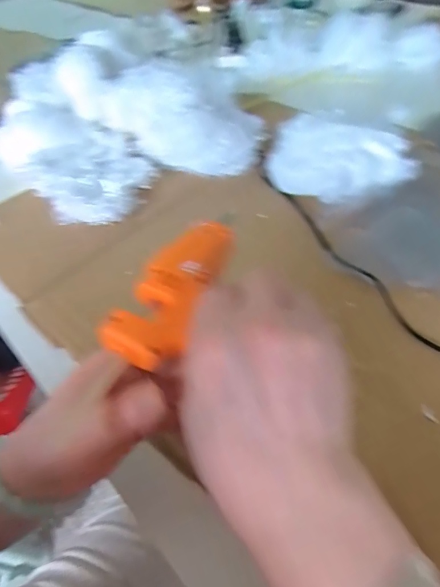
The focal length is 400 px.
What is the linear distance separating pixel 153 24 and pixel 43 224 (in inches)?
22.56

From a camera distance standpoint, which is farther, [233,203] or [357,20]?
[357,20]

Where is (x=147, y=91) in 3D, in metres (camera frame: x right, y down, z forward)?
(-0.104, -0.290, 0.574)

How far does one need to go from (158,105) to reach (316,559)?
1.876 ft

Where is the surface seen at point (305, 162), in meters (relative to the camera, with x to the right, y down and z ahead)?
(0.099, -0.151, 0.459)

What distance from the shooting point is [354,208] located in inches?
18.43

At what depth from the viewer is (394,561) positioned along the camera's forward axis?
5.43 inches

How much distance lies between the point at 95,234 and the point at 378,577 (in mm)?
415

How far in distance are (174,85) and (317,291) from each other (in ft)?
1.17

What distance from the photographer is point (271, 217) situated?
0.46m

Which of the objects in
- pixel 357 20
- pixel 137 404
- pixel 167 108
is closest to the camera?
pixel 137 404

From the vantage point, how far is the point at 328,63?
0.80 metres

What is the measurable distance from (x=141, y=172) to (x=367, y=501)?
457 mm

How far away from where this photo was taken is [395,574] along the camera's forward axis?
135 mm

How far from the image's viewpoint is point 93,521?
46.3 centimetres

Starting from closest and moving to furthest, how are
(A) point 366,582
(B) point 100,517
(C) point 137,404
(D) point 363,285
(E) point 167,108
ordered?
(A) point 366,582 < (C) point 137,404 < (D) point 363,285 < (B) point 100,517 < (E) point 167,108

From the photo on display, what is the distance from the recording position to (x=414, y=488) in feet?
0.86

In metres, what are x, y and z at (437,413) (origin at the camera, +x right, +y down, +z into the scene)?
(0.158, 0.087, 0.291)

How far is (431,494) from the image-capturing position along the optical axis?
258mm

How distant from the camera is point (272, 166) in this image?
1.626 feet

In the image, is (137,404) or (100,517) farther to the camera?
(100,517)

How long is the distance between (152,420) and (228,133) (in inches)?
15.83
